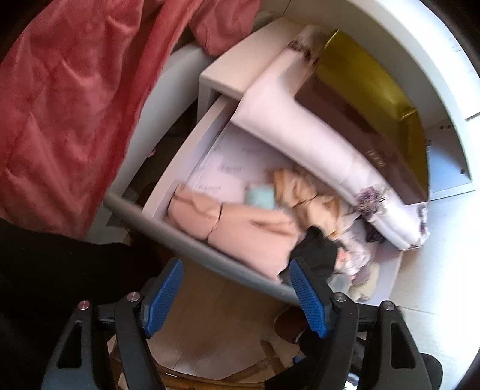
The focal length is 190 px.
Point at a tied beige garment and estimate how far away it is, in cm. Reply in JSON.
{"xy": [260, 237], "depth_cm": 20.7}
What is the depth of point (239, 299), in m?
0.425
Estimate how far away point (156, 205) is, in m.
0.206
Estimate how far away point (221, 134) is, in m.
0.309
